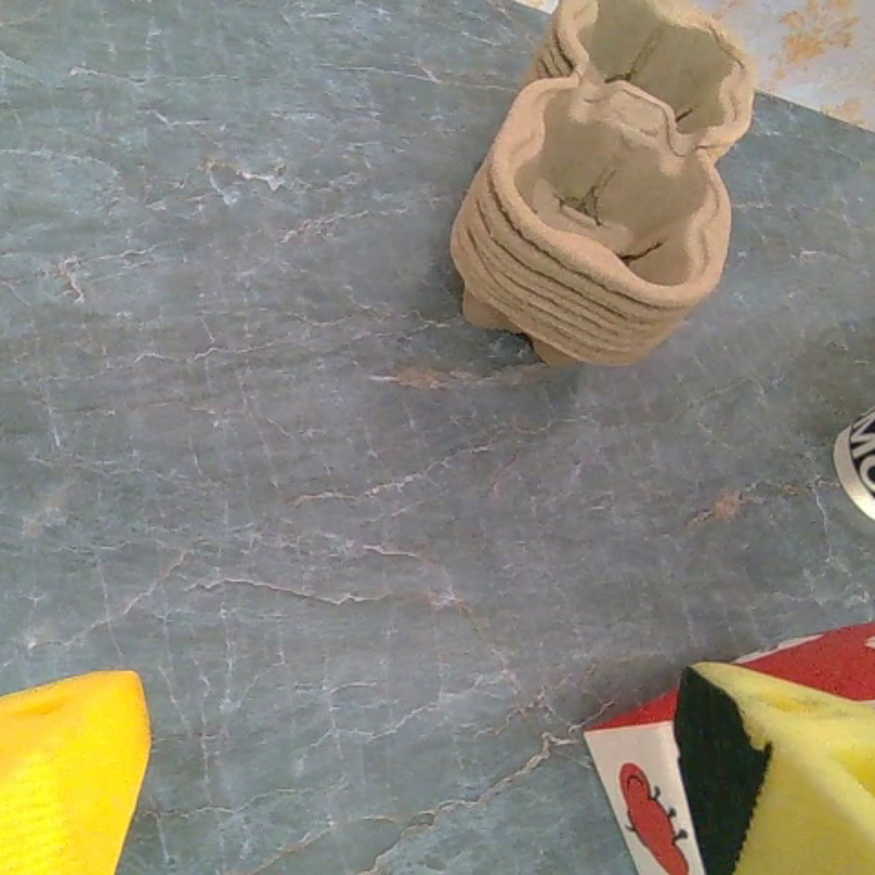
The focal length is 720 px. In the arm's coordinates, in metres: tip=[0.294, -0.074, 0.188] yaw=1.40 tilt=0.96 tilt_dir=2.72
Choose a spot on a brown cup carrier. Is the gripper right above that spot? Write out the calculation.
Brown cup carrier: at (575, 164)
Spot straight below the gripper: (241, 759)
Offset right in the picture ≈ 0.119 m
Offset up in the picture ≈ 0.247 m
Picture right, in the arm's axes = (cos(yaw), sin(yaw)) = (cos(1.40), sin(1.40)) = (0.170, 0.985)
Picture up, in the arm's axes = (-sin(yaw), cos(yaw)) = (-0.985, 0.170)
Move = offset right × picture right + offset up × picture up = 0.119 × (0.170, 0.985) + 0.247 × (-0.985, 0.170) = (-0.223, 0.159) m
Goal = tip + move = (0.294, -0.074) + (-0.223, 0.159) = (0.071, 0.085) m
Distance to move = √((-0.223)² + 0.159²) = 0.274 m
Lined up (within 0.02 m)? 0.274 ≥ 0.02, so no
